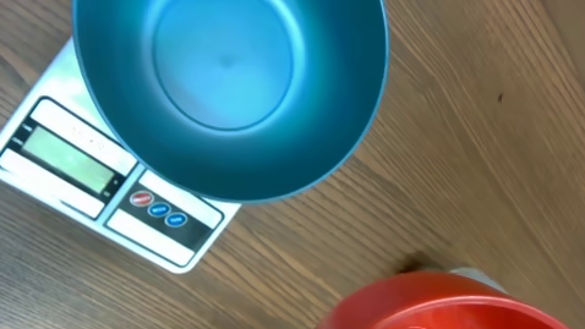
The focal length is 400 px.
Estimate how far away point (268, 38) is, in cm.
27.1
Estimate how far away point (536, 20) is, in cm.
41.6
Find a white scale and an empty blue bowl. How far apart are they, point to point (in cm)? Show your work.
White scale: at (49, 154), depth ≈ 25.3 cm
Empty blue bowl: at (233, 85), depth ≈ 27.1 cm
Offset across the image ≈ 12.5 cm
Depth offset = 27.1 - 25.3 = 1.8 cm
Straight-line distance = √(offset across the image² + depth offset²) = √(12.5² + 1.8²) = 12.6 cm
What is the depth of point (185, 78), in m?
0.258
